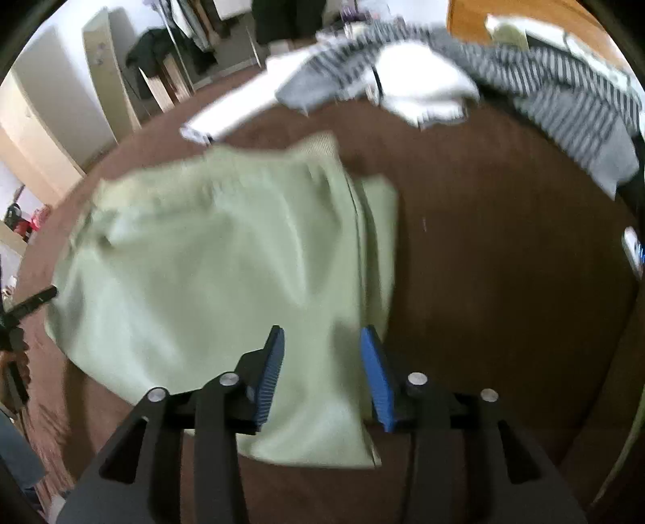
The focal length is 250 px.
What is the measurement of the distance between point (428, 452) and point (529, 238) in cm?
26.8

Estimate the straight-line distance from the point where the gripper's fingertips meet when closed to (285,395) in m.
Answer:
0.065

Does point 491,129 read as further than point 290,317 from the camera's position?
Yes

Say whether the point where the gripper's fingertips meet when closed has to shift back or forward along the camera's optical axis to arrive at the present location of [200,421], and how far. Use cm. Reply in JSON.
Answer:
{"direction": "back", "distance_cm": 7.4}

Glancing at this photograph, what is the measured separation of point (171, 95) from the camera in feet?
4.065

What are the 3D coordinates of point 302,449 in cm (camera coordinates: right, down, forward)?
(-1.3, 12.3, 13.6)

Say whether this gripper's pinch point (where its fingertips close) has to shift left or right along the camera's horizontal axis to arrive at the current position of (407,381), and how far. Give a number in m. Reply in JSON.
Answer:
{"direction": "right", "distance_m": 0.029}

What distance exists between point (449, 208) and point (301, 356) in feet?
0.679

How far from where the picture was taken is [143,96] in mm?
1159

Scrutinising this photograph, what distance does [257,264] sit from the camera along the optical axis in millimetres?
202

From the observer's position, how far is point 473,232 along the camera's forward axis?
215mm

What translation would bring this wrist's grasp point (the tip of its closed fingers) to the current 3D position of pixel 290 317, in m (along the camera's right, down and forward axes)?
(-0.024, -0.001, 0.053)

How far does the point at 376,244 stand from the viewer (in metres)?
0.200

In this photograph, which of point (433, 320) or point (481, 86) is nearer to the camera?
point (433, 320)

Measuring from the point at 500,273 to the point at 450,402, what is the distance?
18.2 centimetres

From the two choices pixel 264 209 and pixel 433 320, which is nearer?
pixel 433 320

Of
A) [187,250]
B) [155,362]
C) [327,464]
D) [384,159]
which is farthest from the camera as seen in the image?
[384,159]

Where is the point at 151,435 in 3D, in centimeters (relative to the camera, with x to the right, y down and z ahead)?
(-4.9, 4.8, 4.6)

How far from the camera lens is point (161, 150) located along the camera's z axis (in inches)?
14.64

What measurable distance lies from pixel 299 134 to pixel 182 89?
5.812 ft

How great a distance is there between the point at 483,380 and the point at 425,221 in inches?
6.29

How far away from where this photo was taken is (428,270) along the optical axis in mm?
206

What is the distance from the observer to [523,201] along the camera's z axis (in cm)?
22.2

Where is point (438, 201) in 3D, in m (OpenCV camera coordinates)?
(0.126, -0.072, 0.238)

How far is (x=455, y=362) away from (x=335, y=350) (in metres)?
0.101

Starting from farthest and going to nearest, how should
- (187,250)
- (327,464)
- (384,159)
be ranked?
(384,159) > (187,250) > (327,464)

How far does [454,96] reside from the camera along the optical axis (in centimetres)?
29.6
